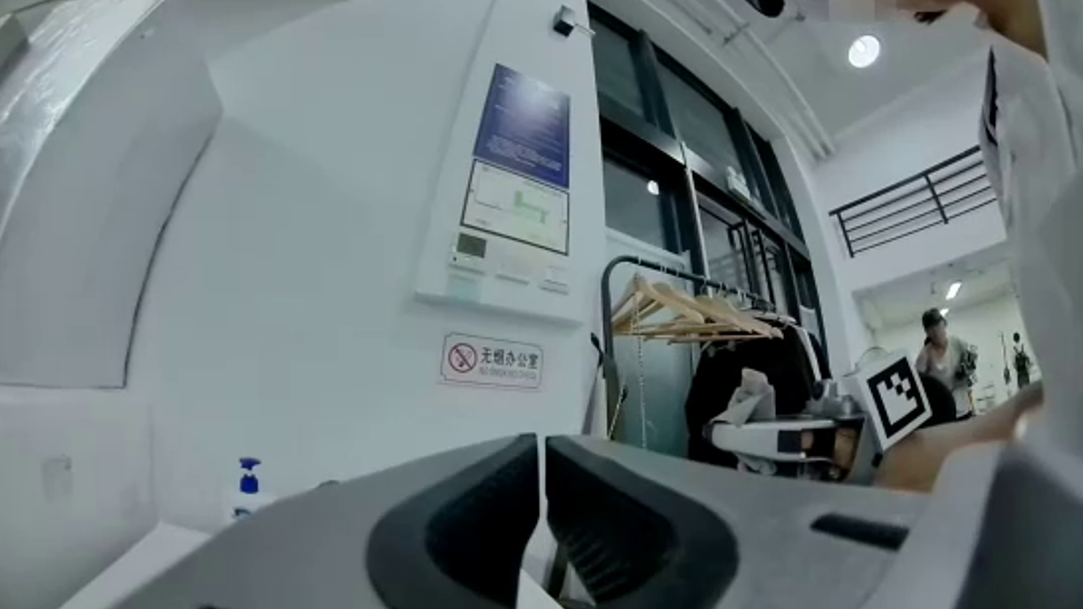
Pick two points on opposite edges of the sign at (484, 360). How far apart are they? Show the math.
True span ~ 24.4 cm
Opposite edges: (443, 357), (542, 366)
Span in pixels = sqrt((542 - 443)**2 + (366 - 357)**2) = 99 px
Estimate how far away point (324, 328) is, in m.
0.531
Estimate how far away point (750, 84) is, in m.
3.437
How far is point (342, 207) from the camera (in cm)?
60.6
